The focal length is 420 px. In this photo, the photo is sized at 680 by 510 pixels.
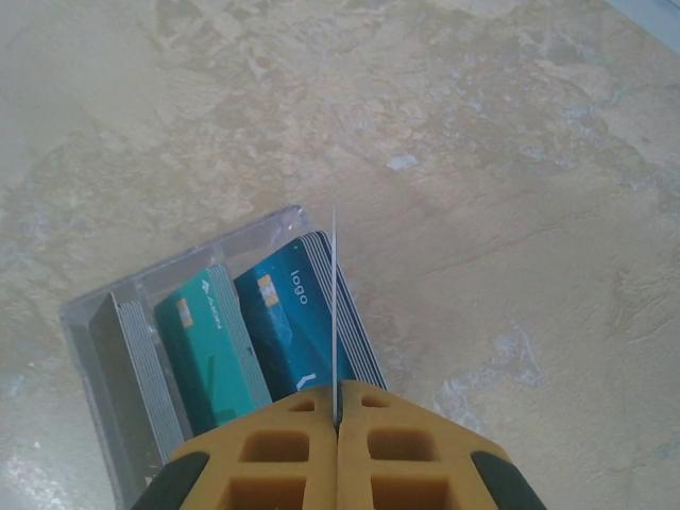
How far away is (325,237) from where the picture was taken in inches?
5.44

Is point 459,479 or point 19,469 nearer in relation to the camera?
point 459,479

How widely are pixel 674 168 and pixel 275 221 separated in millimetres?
215

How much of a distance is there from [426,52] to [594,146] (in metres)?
0.105

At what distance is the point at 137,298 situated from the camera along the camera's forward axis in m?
0.156

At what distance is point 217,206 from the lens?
0.699 ft

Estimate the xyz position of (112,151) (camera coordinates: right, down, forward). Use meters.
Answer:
(-0.117, -0.053, 0.217)

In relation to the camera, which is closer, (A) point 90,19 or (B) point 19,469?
(B) point 19,469

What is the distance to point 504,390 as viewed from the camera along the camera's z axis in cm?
20.1

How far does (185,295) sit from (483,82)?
191mm

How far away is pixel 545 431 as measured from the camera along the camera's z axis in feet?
0.651

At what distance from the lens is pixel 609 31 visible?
0.237m

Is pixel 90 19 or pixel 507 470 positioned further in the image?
pixel 90 19

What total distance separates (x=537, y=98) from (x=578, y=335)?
5.05 inches

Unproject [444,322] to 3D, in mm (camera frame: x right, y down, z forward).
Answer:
(53, 35, 206)

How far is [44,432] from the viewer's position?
0.630 feet

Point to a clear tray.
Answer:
(97, 319)

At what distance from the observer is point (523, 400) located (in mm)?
201
